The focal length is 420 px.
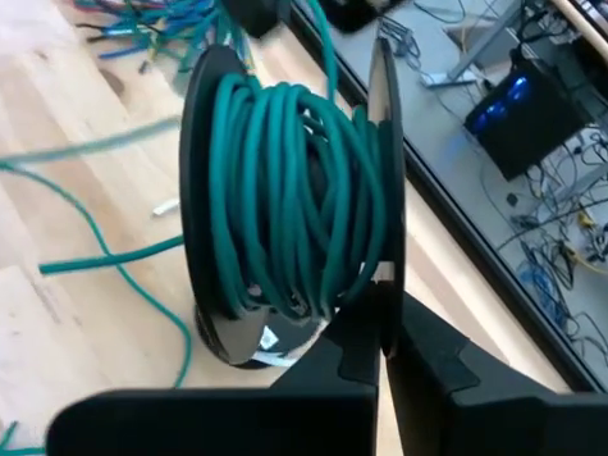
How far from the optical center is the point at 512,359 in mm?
358

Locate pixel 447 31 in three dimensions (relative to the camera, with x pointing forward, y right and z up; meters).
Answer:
(3.044, 1.087, 1.488)

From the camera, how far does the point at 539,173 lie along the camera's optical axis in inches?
93.91

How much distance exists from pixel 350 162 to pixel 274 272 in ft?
0.101

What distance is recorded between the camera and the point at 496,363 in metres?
0.063

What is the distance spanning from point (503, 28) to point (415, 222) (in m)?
2.396

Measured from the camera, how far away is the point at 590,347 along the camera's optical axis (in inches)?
70.18

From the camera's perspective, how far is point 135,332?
0.745ft

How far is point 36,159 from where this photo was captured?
253 mm

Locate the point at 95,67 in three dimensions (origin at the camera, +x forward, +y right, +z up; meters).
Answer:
(0.308, -0.147, 0.114)

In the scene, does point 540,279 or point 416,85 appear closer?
point 540,279

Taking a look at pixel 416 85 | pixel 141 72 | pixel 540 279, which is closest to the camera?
pixel 141 72

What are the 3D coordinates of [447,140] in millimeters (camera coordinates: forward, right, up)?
(2154, 768, 468)

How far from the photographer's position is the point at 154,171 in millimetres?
286

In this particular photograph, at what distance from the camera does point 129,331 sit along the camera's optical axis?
0.743ft

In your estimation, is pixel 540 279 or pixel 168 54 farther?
pixel 540 279

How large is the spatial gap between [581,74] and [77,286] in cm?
244.5

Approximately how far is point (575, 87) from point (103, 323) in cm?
239.7

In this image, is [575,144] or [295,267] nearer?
[295,267]

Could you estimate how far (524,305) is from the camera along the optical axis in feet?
1.261

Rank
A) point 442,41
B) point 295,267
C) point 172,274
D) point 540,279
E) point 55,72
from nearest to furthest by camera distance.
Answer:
point 295,267 → point 172,274 → point 55,72 → point 540,279 → point 442,41

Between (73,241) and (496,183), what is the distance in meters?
2.261

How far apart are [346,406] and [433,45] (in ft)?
10.238
